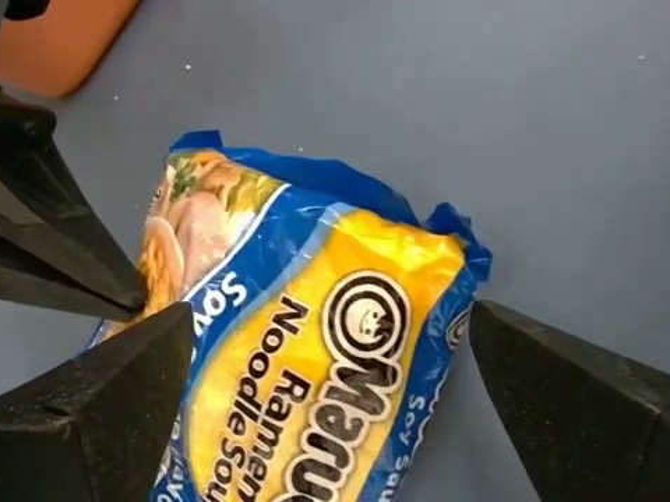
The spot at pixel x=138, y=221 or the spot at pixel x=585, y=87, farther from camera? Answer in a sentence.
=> Between the spot at pixel x=585, y=87 and the spot at pixel x=138, y=221, the one that lies farther from the camera is the spot at pixel x=138, y=221.
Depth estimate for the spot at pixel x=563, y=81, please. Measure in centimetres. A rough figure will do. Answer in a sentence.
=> The depth of the spot at pixel x=563, y=81 is 13 cm.
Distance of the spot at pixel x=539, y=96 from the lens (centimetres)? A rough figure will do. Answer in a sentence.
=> In this image, the depth of the spot at pixel x=539, y=96 is roughly 13 cm.
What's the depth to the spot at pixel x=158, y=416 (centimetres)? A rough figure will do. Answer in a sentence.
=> From the look of it, the spot at pixel x=158, y=416 is 8 cm from the camera.
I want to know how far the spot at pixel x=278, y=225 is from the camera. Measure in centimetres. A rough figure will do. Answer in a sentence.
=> The depth at the spot at pixel x=278, y=225 is 12 cm.
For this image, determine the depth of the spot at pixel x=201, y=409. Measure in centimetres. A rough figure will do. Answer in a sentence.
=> In camera coordinates, the spot at pixel x=201, y=409 has a depth of 12 cm.
